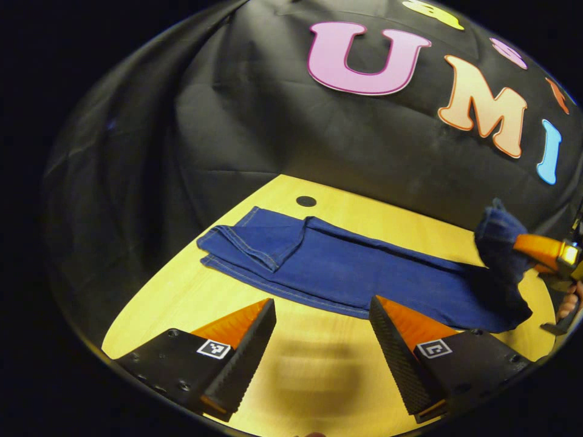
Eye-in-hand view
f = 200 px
I'm checking: the spot at pixel (326, 154) further than 25 cm from the camera?
=> Yes.
What's the range from the camera to the spot at pixel (429, 119)? Reply in plain English.
=> 33.8 cm from the camera.
camera to the spot seen at (242, 240) distance pls
Reply in plain English.
=> 34.0 cm.
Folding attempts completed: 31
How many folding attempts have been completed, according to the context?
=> 31 attempts
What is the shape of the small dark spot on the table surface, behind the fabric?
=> Round, appearing oval
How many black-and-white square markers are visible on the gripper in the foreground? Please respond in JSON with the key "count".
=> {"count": 2}
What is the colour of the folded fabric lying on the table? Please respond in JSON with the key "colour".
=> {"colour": "dark blue"}
Need depth of the spot at pixel (373, 258) from the camera. Reply in plain English.
=> Maybe 33.5 cm.
